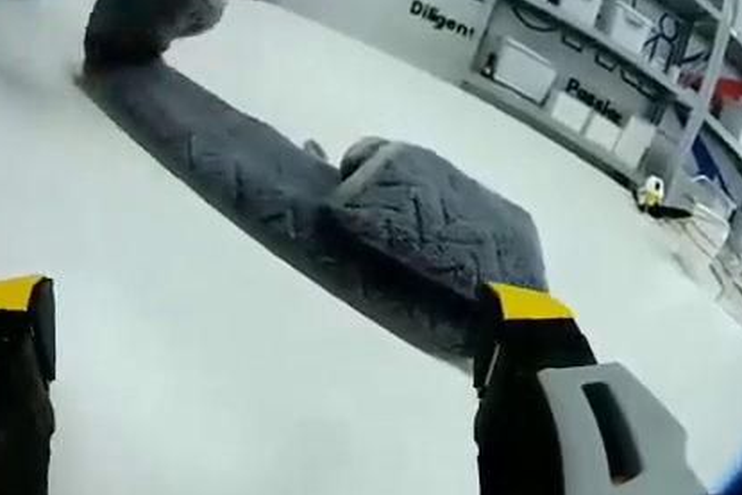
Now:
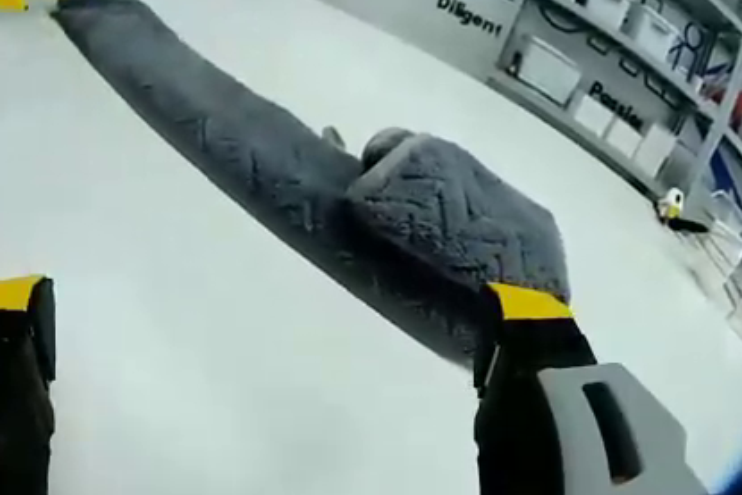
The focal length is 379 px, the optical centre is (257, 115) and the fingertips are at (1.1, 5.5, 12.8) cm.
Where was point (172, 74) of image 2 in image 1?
[156, 93]
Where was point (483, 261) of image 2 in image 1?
[460, 261]
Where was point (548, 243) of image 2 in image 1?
[524, 241]
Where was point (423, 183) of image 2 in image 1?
[398, 189]
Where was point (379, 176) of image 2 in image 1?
[357, 183]
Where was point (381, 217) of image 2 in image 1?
[360, 222]
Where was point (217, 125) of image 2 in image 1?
[201, 141]
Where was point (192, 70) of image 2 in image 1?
[174, 88]
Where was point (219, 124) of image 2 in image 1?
[203, 140]
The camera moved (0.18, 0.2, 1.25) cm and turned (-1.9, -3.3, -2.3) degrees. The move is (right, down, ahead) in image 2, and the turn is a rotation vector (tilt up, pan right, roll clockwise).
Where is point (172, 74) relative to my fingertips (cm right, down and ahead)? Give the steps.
Match in image 1: (156, 93)
Lens distortion: small
Without the rotation = (156, 93) rotated by (1.9, 3.3, 2.3) degrees = (180, 77)
Shift in x = 180 − 172 = 8 px, too small to triangulate
Depth by eye ≈ 30.7 cm
Right of the camera = (x − centre x) × depth ÷ focal length = (172 − 257) × 30.7 ÷ 379 = -6.9 cm
Down from the camera = (y − centre y) × depth ÷ focal length = (74 − 115) × 30.7 ÷ 379 = -3.3 cm
From the fingertips = (right, down, depth) − fingertips = (-6.9, -3.3, 30.7) − (1.1, 5.5, 12.8) = (-8.0, -8.8, 17.9) cm
Between the fingers? no
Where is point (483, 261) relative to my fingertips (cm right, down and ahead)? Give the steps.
Match in image 1: (460, 261)
Lens distortion: too large to triangulate
Depth by eye ≈ 15.8 cm
Right of the camera ≈ 11.6 cm
Down from the camera ≈ 7.5 cm
From the fingertips = (right, down, depth) − fingertips = (11.6, 7.5, 15.8) − (1.1, 5.5, 12.8) = (10.5, 2.0, 3.0) cm
Between the fingers? no
